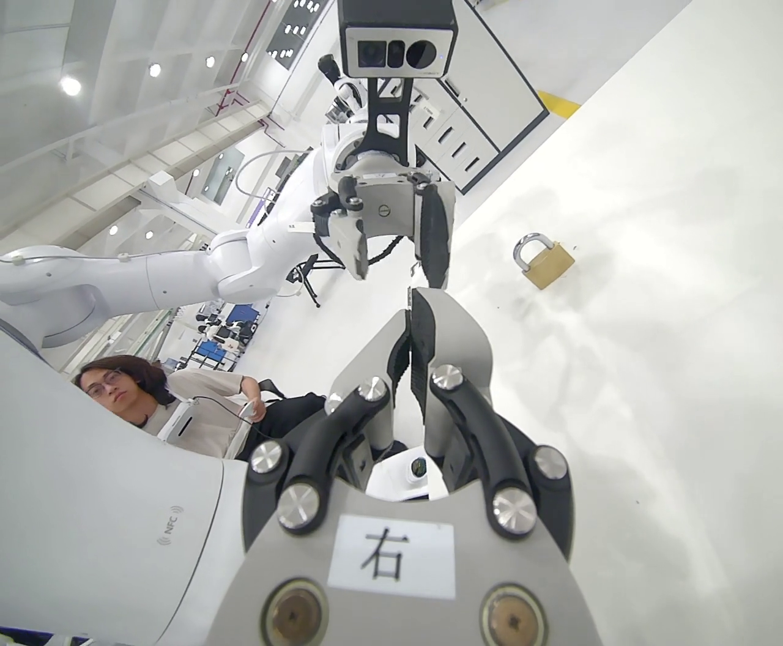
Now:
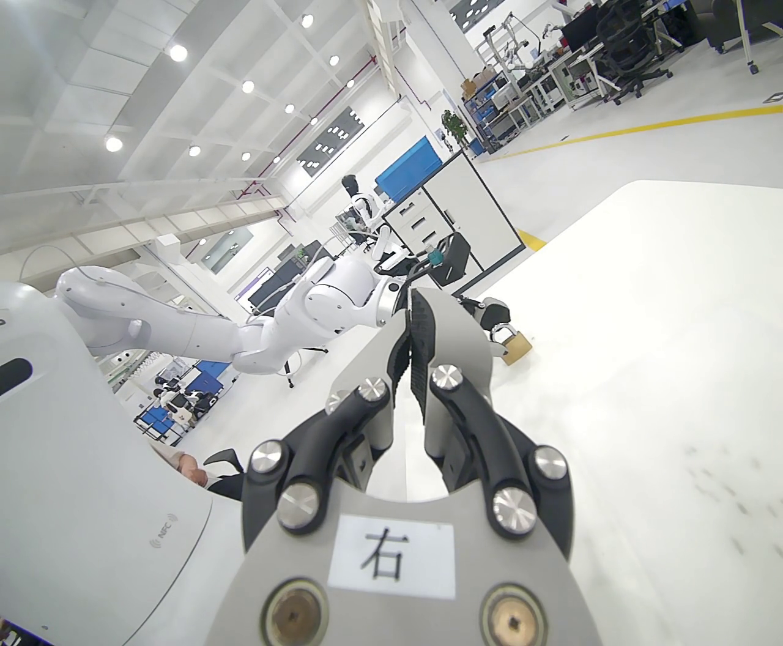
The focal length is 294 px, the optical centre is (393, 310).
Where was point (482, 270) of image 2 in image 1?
[498, 152]
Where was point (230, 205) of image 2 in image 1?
[211, 124]
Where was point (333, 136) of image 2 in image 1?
[302, 11]
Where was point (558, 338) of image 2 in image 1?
[616, 249]
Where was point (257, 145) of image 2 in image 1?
[219, 44]
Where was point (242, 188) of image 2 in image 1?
[217, 101]
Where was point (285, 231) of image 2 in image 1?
[275, 143]
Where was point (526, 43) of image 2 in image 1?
out of view
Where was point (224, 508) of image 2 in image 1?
[237, 483]
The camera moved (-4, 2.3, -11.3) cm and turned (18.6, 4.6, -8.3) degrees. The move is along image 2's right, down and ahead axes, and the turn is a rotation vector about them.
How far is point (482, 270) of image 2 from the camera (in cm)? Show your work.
In image 1: (498, 152)
Lens distortion: small
With the camera's turn undone = (498, 152) rotated by (-18.6, -4.6, 8.3) degrees = (476, 275)
Parallax in x = 476 - 482 = -6 px, too small to triangulate
Depth by eye ~ 252.5 cm
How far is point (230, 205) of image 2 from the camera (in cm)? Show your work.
In image 1: (211, 124)
Lens distortion: too large to triangulate
Depth by eye ~ 596.2 cm
